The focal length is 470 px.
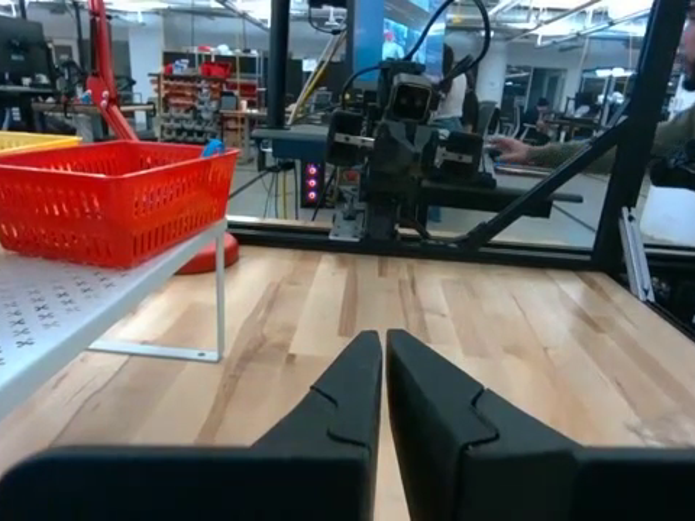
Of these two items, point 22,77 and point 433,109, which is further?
point 22,77

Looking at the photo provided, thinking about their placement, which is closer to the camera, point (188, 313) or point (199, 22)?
point (188, 313)

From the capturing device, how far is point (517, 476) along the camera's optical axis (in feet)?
0.153

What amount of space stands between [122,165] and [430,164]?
1.146 ft

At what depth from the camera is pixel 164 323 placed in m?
0.501

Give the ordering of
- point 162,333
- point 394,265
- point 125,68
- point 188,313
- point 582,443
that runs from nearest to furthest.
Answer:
point 582,443 → point 162,333 → point 188,313 → point 394,265 → point 125,68

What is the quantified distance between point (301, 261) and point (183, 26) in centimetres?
367.2

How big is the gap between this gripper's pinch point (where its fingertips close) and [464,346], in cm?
40.4

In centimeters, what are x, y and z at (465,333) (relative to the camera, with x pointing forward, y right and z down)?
(52.0, 13.0, 8.1)

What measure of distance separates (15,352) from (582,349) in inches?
19.68

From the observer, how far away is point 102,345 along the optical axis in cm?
44.7

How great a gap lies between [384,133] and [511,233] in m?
0.401

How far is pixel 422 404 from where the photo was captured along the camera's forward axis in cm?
7.7

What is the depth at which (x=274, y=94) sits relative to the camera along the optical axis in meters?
1.225

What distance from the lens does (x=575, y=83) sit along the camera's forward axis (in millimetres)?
3476

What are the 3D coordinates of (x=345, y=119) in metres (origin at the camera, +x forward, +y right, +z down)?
(0.563, -0.003, -0.169)

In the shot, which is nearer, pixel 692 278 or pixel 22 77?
pixel 692 278

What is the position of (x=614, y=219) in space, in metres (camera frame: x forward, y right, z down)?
(0.714, 0.406, -0.063)

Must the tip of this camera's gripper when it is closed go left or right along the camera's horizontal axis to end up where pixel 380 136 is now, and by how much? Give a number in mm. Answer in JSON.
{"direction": "right", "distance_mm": 29}

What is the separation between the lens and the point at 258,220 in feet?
2.769

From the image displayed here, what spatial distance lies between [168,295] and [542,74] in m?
3.698

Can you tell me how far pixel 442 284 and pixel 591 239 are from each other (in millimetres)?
336

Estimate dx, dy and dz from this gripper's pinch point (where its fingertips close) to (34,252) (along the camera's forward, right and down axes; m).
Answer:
(0.170, -0.199, -0.025)

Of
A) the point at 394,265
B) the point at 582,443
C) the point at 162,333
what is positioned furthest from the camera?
the point at 394,265

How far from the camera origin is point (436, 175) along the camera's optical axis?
23.21 inches

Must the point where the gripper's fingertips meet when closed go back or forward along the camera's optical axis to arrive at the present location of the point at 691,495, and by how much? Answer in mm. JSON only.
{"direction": "back", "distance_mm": 73}

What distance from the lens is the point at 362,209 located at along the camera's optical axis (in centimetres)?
82.0
